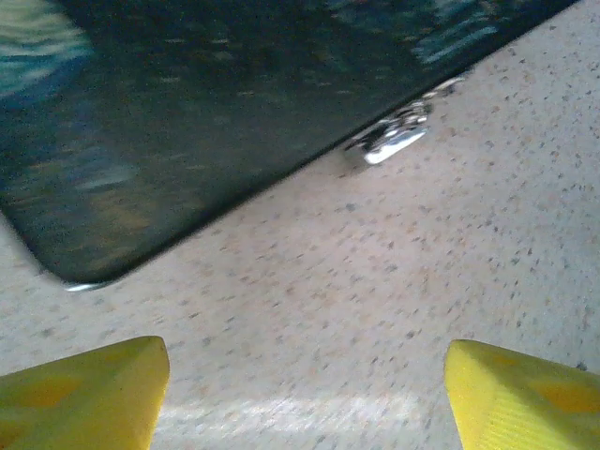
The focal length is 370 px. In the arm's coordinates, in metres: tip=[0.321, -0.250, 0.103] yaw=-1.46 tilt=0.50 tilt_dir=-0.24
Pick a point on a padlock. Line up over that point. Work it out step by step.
Padlock: at (398, 141)
Where the gripper would land: (273, 293)
Error right in the image ≈ 0.050 m
Error up in the image ≈ 0.070 m
Image right, in the arm's axes = (cos(yaw), sin(yaw)) = (cos(-1.46), sin(-1.46)) = (0.111, -0.994)
Image up, in the arm's axes = (-sin(yaw), cos(yaw)) = (0.994, 0.111)
Move = error right × image right + error up × image up = 0.050 × (0.111, -0.994) + 0.070 × (0.994, 0.111) = (0.075, -0.042) m
New position = tip + move = (0.321, -0.250) + (0.075, -0.042) = (0.396, -0.292) m
Distance to move = √(0.075² + (-0.042)²) = 0.086 m
Lined up before moving (within 0.02 m)? 0.086 ≥ 0.02, so no
